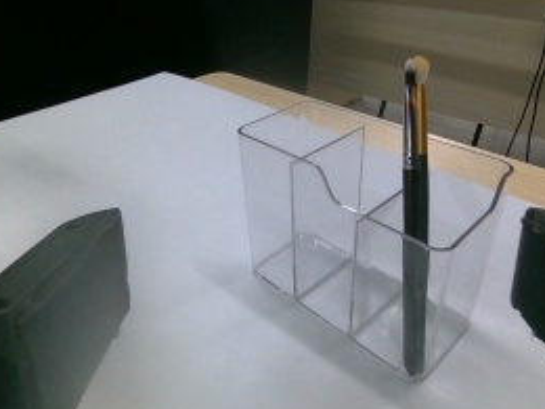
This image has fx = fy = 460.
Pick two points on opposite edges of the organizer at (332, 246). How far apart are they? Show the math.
Physical span: about 11.5 cm
Edge pixels: (324, 320), (387, 122)
Span in pixels = sqrt((387 - 324)^2 + (320 - 122)^2) = 208 px
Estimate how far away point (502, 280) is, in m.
0.282
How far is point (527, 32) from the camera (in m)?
1.269
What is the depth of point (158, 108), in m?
0.548
